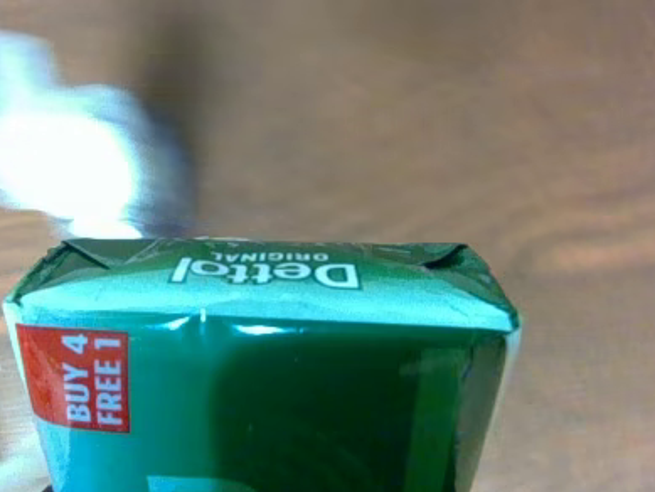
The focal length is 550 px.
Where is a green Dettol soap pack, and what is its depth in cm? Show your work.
Position in the image: (265, 376)
Opposite edges: (37, 422), (487, 422)
Size in pixels = 487 - 37 = 450 px
True size ≈ 4.9 cm
Depth = focal length * true size / size in pixels = 550 * 4.9 / 450 = 6.0 cm
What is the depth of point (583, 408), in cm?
34.9
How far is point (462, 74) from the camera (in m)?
0.324
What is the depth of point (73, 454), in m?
0.061
